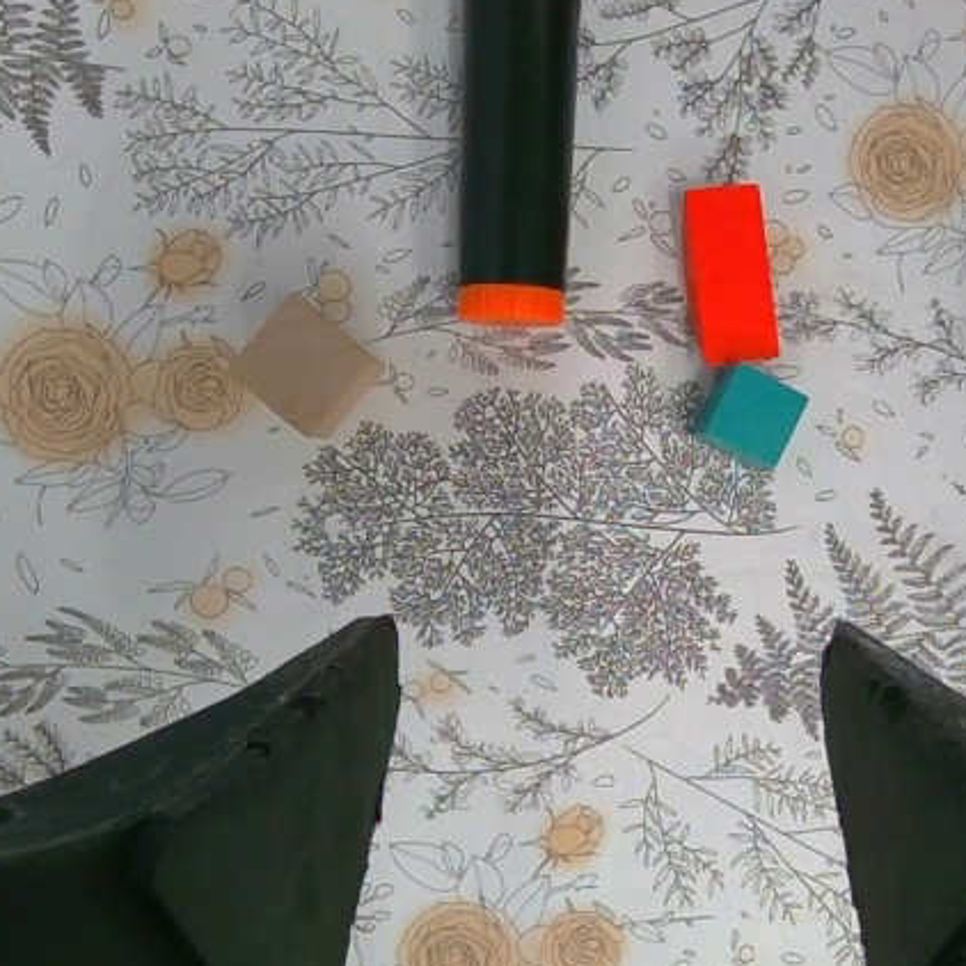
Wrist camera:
Q1. Give me the longest visible dimension of the red block at <724, 239>.
A1. 5.5 centimeters

Q2. For a two-finger grasp, how wide is the teal block at <751, 413>?
A2. 2.8 centimeters

Q3. Does the tan block at <307, 367> measure wider than 8.3 centimeters across? True or false?
A3. false

Q4. Tell me if the red block at <724, 239> is wider than 1.2 centimeters. True or false?
A4. true

